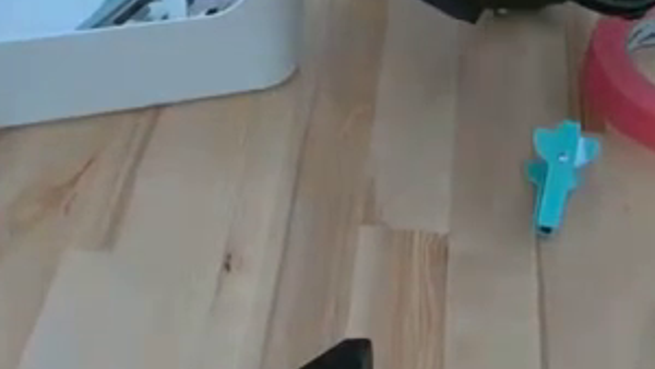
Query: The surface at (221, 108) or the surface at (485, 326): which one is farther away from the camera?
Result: surface at (221, 108)
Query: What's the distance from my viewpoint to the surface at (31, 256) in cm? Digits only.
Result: 35
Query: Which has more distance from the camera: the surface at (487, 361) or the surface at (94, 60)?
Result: surface at (94, 60)
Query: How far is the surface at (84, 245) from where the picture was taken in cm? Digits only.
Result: 35
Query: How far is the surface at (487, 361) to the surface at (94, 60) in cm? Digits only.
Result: 23
